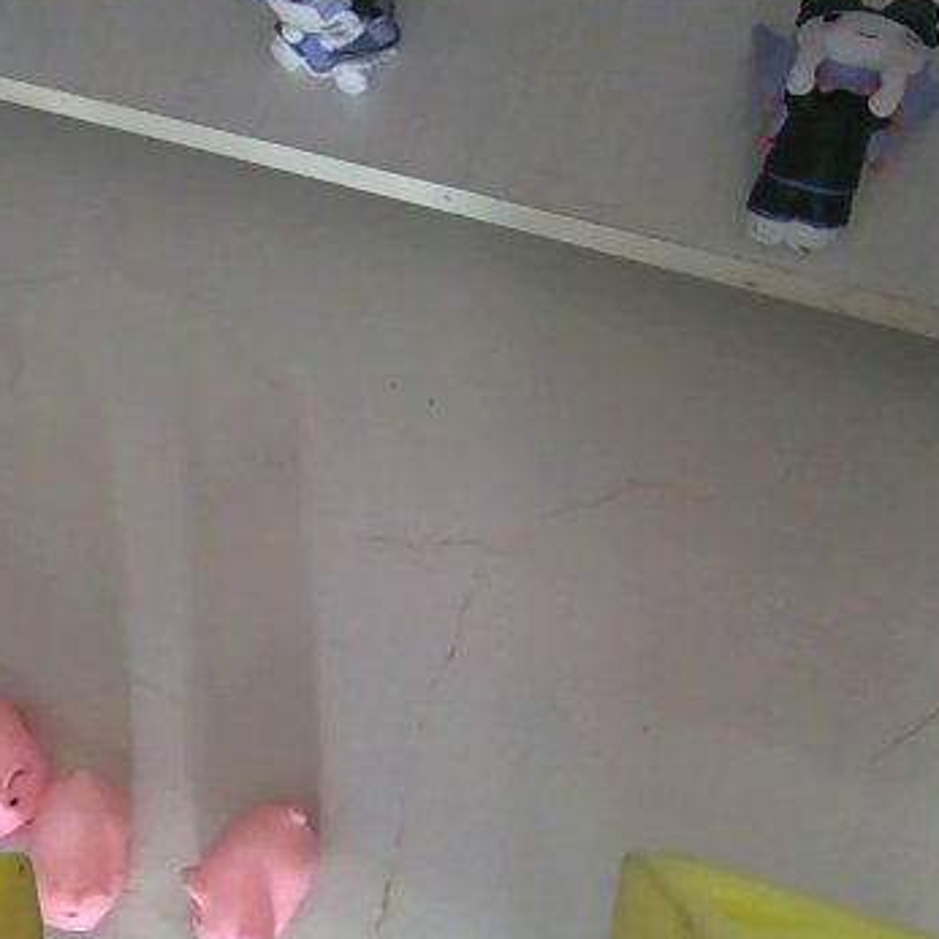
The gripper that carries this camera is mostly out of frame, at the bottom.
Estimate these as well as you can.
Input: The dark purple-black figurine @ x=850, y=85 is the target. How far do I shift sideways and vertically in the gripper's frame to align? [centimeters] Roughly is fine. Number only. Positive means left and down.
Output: [-12, -5]
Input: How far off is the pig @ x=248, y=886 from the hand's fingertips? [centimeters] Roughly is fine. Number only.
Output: 22
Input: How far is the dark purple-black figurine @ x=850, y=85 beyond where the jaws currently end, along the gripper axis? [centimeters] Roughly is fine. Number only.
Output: 19
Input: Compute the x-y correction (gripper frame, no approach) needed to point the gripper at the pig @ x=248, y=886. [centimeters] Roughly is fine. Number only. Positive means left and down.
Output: [2, 15]
